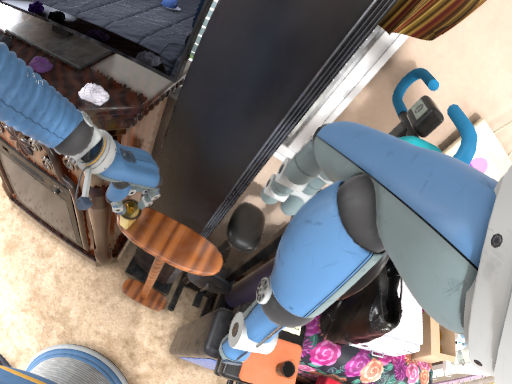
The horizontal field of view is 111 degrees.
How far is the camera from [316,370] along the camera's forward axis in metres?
0.94

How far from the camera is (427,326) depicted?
42.04 inches

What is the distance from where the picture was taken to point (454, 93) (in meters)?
0.62

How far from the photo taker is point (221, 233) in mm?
1463

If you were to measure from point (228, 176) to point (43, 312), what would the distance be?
1.34 meters

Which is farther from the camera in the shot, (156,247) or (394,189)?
(156,247)

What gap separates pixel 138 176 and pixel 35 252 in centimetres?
128.8

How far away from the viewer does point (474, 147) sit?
322 mm

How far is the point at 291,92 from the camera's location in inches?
18.74

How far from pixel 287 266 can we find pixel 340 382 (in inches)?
48.81

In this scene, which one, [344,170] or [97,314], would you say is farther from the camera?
[97,314]

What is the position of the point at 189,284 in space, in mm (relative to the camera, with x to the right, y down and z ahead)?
(-402, 559, 1503)

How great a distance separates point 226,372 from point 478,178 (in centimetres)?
79.5

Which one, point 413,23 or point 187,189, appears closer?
point 413,23

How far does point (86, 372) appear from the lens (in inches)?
28.72

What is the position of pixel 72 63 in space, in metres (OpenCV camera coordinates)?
(-0.469, -0.329, 0.509)

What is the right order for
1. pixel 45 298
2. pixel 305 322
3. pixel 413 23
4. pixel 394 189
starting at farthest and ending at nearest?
1. pixel 45 298
2. pixel 413 23
3. pixel 305 322
4. pixel 394 189

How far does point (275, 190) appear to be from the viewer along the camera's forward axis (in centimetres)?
28.2

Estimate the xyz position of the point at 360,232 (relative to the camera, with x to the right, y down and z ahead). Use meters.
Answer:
(0.045, 0.017, 0.107)

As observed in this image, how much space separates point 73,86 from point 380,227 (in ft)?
2.21

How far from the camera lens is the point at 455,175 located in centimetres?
7.4

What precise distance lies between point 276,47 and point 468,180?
43.5 cm

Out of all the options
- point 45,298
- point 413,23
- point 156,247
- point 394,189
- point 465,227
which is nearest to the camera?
point 465,227
